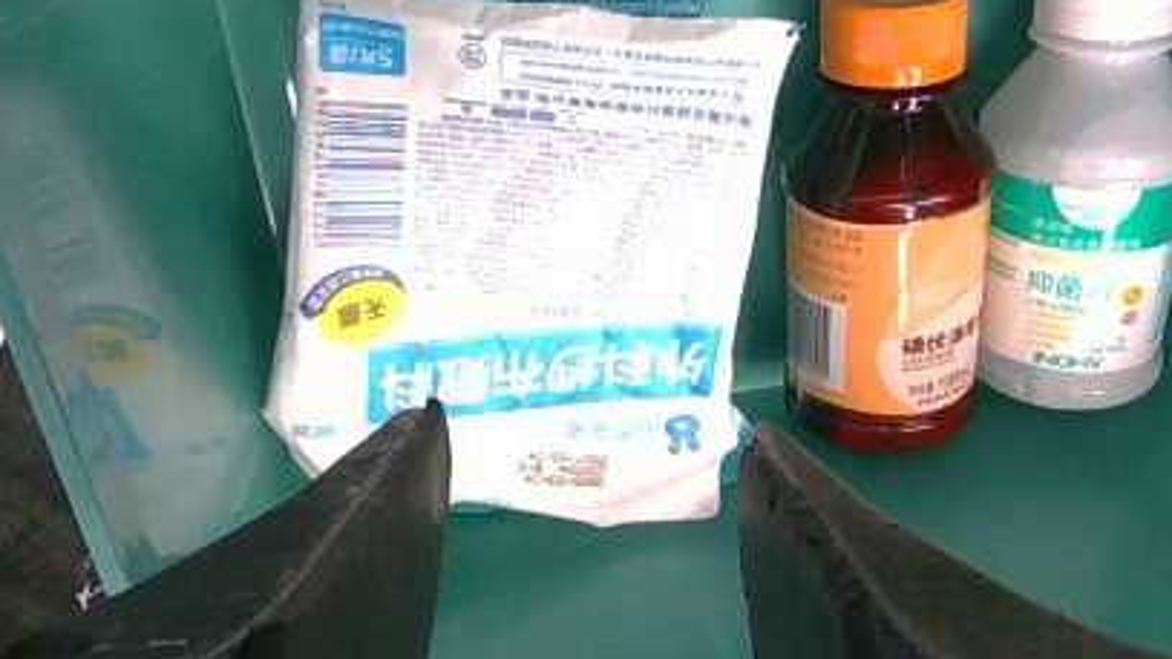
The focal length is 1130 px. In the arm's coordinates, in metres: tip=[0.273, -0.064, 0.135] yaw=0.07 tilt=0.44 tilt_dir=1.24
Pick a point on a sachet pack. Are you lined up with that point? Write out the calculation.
Sachet pack: at (522, 251)
Going straight down, the gripper lands at: (524, 223)
Error right in the picture: about 0.000 m
Error up in the picture: about -0.006 m
Picture right, in the arm's axes = (cos(yaw), sin(yaw)) = (cos(0.07), sin(0.07)) = (0.998, 0.070)
Picture up, in the arm's axes = (-sin(yaw), cos(yaw)) = (-0.070, 0.998)
Move = error right * picture right + error up * picture up = 0.000 * (0.998, 0.070) + (-0.006) * (-0.070, 0.998) = (0.000, -0.006) m
Target = tip + move = (0.273, -0.064) + (0.000, -0.006) = (0.273, -0.070) m
Length of the move = sqrt(0.000^2 + (-0.006)^2) = 0.006 m
Lined up (within 0.02 m)? 0.006 < 0.02, so yes
